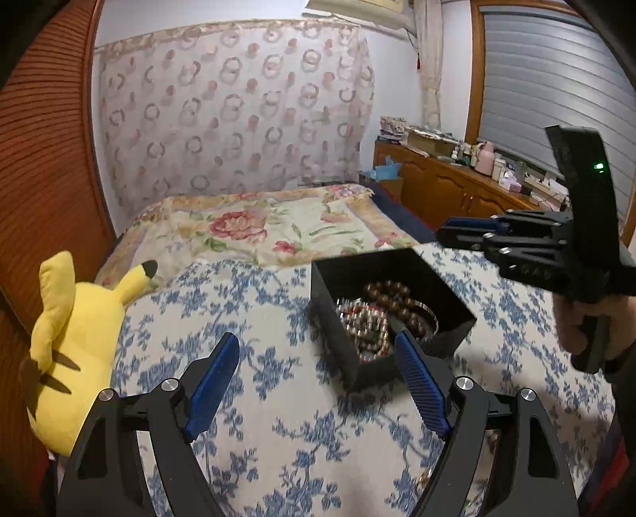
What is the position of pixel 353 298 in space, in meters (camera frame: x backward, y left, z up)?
(-0.289, -0.043, -0.034)

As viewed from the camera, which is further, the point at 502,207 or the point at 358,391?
the point at 502,207

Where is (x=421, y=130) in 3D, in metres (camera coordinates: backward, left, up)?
(-1.503, -0.781, 1.052)

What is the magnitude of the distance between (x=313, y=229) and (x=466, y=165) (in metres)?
1.390

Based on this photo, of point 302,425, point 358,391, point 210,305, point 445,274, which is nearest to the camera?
point 302,425

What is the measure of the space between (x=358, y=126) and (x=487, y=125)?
1.124 m

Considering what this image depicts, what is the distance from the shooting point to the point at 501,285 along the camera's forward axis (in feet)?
1.055

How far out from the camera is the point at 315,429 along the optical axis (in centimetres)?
16.7

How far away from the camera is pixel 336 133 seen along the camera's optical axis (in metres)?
1.863

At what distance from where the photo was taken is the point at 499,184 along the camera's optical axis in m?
1.124

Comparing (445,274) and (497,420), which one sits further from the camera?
(445,274)

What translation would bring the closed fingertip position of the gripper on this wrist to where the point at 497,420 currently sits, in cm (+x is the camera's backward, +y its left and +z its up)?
(7.7, -6.1, -1.5)

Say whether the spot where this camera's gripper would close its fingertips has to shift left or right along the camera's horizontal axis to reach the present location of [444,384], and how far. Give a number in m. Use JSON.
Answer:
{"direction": "right", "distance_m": 0.046}

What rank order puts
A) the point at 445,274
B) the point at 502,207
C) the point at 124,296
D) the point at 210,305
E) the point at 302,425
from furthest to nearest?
the point at 502,207 > the point at 124,296 > the point at 445,274 > the point at 210,305 > the point at 302,425

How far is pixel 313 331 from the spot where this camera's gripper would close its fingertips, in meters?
0.123

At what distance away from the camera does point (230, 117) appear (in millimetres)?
1525

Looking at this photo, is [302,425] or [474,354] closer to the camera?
[302,425]

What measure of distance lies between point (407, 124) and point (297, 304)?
221.4 centimetres

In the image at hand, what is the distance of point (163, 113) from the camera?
1.282 meters

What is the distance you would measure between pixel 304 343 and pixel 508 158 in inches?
76.82

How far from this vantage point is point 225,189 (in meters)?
1.860

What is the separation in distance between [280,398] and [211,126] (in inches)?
76.96

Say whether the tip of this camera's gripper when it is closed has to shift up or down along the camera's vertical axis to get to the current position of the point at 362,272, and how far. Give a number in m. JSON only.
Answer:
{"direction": "up", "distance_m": 0.033}

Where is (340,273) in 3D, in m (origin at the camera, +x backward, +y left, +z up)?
(-0.266, -0.025, -0.003)

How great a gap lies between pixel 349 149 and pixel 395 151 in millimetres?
411

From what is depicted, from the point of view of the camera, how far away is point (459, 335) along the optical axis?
19.3 cm

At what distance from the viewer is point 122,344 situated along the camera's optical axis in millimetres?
205
